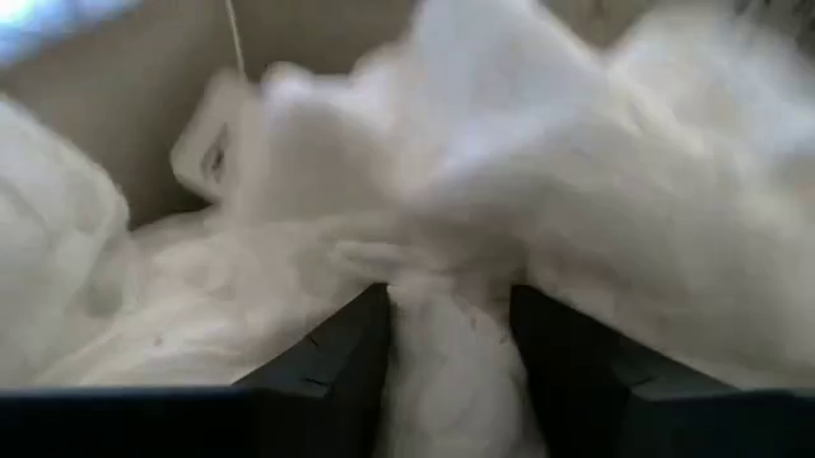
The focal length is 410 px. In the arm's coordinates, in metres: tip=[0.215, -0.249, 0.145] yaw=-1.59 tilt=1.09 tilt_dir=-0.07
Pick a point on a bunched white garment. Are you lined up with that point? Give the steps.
Bunched white garment: pixel (433, 255)
Spot straight below the gripper: (454, 301)
Offset right in the image ≈ -0.008 m
Offset up in the image ≈ 0.001 m
Image right, in the arm's axes = (cos(yaw), sin(yaw)) = (cos(-1.59), sin(-1.59)) = (-0.019, -1.000)
Image up, in the arm's axes = (-sin(yaw), cos(yaw)) = (1.000, -0.019)
Move = offset right × image right + offset up × image up = -0.008 × (-0.019, -1.000) + 0.001 × (1.000, -0.019) = (0.001, 0.008) m
New position = tip + move = (0.215, -0.249) + (0.001, 0.008) = (0.216, -0.241) m
Length of the move = √(0.001² + 0.008²) = 0.008 m
Lined up (within 0.02 m)? 0.008 < 0.02, so yes
